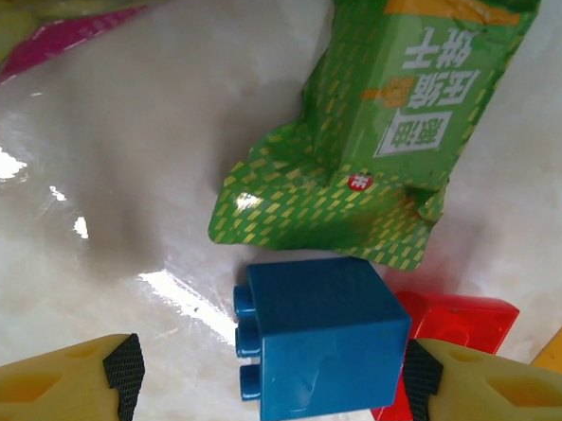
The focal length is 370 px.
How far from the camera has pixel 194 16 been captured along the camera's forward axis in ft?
0.279

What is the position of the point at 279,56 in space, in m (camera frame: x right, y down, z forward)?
(-0.001, -0.038, 0.092)

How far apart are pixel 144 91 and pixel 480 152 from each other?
0.317ft

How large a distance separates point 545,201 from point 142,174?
0.421ft

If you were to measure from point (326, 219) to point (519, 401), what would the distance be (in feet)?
0.188

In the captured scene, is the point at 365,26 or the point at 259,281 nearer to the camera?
the point at 365,26

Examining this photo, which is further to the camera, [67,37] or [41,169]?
[41,169]

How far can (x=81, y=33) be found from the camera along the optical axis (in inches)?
2.78

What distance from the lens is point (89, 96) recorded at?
87mm

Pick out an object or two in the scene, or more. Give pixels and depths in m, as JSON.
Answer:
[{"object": "green snack bag", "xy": [381, 131], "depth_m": 0.083}, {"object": "red lego", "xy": [457, 329], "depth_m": 0.110}, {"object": "blue lego", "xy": [319, 334], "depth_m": 0.089}]

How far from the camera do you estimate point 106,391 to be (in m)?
0.074

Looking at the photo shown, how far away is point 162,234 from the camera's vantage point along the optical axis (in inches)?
4.13

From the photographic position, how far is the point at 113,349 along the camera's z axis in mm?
78

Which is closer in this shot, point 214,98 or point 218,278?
point 214,98

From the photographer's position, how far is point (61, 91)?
86mm

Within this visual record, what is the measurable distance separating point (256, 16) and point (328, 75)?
22 mm

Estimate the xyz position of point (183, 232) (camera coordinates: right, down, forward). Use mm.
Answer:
(-28, 6, 106)

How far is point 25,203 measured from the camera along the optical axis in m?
0.094
